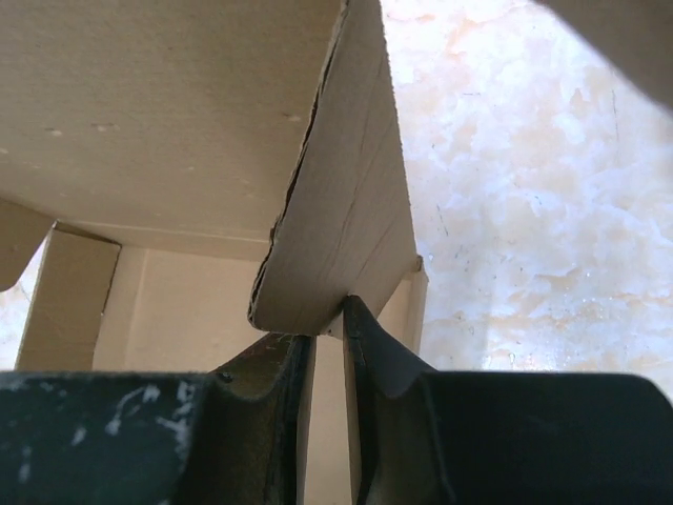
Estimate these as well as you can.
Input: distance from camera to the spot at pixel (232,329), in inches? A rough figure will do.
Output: Depth: 13 inches.
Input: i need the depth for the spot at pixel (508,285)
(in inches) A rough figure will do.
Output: It's roughly 11 inches from the lens.
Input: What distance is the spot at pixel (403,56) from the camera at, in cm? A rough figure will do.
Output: Looks like 33 centimeters.
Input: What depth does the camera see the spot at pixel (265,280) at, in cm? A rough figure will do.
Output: The camera is 9 centimeters from the spot at pixel (265,280).
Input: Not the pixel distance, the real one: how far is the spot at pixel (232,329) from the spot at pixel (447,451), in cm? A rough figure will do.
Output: Around 31 centimeters, point to point.
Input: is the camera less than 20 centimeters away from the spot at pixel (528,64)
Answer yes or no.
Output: No
